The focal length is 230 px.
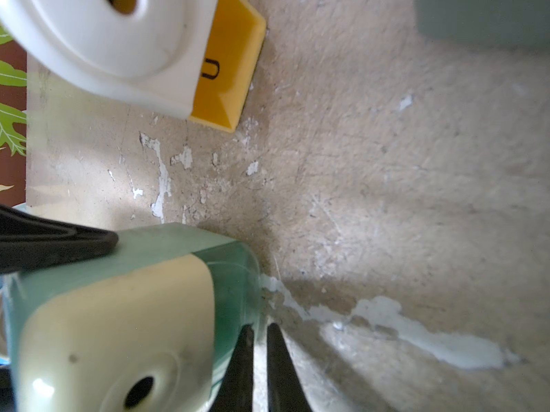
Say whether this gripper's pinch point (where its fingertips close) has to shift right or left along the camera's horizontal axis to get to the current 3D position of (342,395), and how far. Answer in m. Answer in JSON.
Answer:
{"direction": "right", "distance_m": 0.033}

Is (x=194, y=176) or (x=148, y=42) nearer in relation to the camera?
(x=148, y=42)

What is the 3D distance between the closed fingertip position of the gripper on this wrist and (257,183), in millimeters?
63

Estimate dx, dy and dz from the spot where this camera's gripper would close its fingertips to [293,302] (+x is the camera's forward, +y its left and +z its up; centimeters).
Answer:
(0.9, -1.5, 1.0)

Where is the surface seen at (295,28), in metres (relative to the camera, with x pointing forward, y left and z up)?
(0.099, -0.008, 0.070)

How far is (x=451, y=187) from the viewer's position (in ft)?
0.240

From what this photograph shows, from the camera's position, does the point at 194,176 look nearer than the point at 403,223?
No

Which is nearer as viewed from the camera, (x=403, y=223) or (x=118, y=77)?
(x=118, y=77)

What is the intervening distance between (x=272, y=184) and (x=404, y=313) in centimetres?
6.7

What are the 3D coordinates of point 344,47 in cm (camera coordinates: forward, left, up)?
(8.8, -2.5, 5.5)

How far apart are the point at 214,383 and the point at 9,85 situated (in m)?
0.678

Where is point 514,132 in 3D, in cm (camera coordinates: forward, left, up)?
(6.6, -6.2, 1.8)

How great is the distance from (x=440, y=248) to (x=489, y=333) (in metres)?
0.024

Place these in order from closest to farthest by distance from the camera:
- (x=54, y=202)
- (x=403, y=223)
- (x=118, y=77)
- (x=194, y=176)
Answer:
(x=118, y=77) < (x=403, y=223) < (x=194, y=176) < (x=54, y=202)

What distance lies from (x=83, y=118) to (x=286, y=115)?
0.265 meters

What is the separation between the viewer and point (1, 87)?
1.341 ft

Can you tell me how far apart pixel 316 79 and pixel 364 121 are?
2.6 centimetres

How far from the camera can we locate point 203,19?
0.071 metres

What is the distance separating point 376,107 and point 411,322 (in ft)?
0.224

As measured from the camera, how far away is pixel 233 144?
0.120 meters

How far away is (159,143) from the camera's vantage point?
0.519 ft

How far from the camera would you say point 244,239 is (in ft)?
0.386

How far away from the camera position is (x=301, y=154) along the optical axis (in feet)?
0.325

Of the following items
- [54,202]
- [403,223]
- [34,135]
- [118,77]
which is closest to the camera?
[118,77]

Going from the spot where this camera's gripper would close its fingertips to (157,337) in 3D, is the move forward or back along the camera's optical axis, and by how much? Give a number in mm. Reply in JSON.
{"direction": "back", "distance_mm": 31}

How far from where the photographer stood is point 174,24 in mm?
63

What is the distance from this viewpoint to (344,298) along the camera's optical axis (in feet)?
0.300
